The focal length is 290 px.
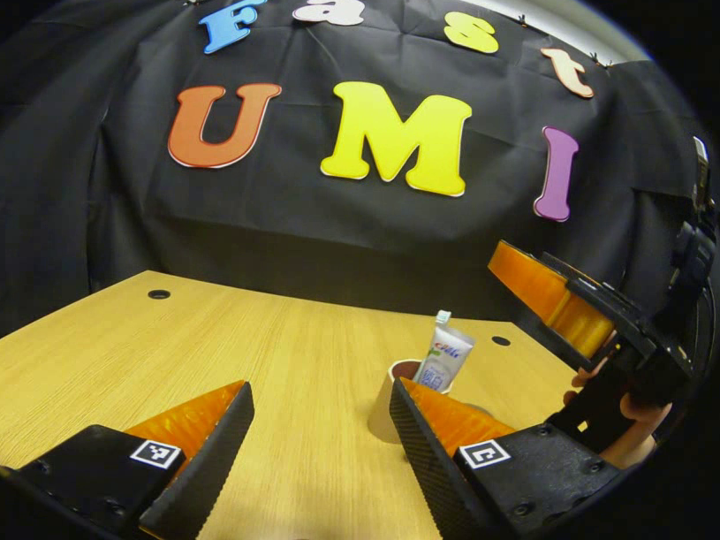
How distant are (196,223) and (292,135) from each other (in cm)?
34.1

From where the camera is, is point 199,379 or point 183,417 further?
point 199,379

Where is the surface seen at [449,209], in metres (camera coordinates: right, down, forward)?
(0.225, -0.171, 0.667)

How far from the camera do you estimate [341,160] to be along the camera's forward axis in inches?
24.19

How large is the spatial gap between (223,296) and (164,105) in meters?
0.640

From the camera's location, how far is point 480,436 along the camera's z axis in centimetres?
8.7

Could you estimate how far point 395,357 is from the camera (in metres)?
0.483

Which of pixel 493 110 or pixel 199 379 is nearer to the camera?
pixel 199 379

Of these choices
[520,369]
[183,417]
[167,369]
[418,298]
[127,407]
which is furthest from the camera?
[418,298]

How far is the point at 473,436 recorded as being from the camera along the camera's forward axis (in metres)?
0.088

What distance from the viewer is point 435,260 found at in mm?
695

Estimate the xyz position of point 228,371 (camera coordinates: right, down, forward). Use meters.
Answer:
(-0.175, 0.158, 0.330)

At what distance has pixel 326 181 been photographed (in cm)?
62.5

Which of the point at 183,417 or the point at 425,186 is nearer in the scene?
the point at 183,417

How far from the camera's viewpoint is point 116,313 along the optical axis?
1.191 ft

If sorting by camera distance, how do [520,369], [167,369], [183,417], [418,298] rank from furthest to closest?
[418,298], [520,369], [167,369], [183,417]

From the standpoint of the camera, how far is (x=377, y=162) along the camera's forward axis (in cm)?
62.0

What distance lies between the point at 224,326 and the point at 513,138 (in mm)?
869

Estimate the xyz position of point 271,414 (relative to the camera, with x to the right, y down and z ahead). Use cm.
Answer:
(-9.7, 19.0, 27.6)

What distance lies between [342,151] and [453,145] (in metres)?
0.281

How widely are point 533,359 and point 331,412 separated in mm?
492

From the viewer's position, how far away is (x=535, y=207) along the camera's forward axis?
0.639m

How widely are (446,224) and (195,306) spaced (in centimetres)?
61.0
